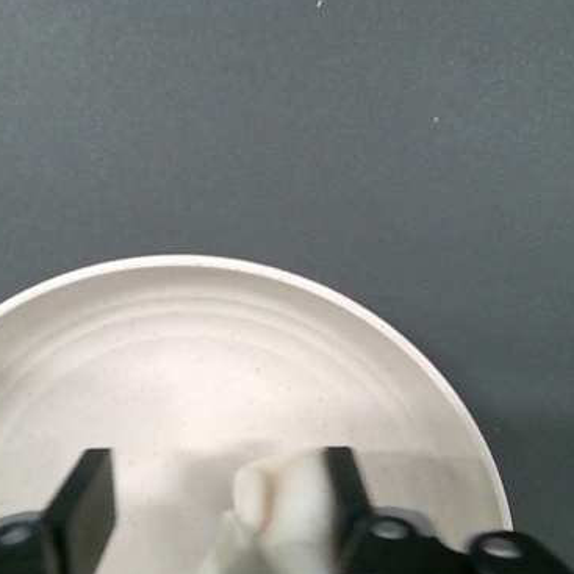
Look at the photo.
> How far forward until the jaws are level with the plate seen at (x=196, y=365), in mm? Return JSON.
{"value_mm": 34}
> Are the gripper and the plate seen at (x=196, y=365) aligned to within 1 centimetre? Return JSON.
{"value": false}
